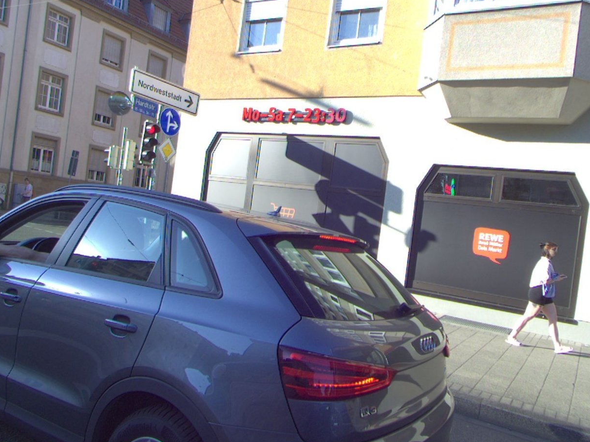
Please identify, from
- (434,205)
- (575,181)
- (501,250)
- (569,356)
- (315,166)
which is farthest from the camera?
(315,166)

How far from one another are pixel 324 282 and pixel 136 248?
116 cm

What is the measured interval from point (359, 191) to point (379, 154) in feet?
2.72

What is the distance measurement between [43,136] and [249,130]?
19556mm

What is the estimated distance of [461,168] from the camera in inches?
356

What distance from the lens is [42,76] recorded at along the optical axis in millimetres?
26380

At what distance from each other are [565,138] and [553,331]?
3.26m

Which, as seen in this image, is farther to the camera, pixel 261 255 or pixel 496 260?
pixel 496 260

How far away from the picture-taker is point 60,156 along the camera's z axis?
2745cm

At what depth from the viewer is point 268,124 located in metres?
11.4

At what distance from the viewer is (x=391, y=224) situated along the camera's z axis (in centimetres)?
964

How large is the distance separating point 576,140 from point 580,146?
11 centimetres

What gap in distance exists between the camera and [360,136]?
10.1 metres

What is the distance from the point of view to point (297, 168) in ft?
36.0

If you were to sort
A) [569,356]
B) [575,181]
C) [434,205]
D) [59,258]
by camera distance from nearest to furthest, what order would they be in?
[59,258]
[569,356]
[575,181]
[434,205]

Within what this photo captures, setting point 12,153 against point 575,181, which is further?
point 12,153

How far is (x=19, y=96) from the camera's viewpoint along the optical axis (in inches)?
994

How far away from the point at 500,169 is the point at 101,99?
2644cm

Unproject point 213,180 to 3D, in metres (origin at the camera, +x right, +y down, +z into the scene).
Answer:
(-2.04, -0.98, 12.28)

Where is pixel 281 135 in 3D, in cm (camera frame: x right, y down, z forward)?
(-30, -190, 1119)

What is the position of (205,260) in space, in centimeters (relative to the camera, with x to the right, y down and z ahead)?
(-61, 26, 331)

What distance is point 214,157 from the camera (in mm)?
12325

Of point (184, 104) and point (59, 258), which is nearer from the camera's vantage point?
point (59, 258)
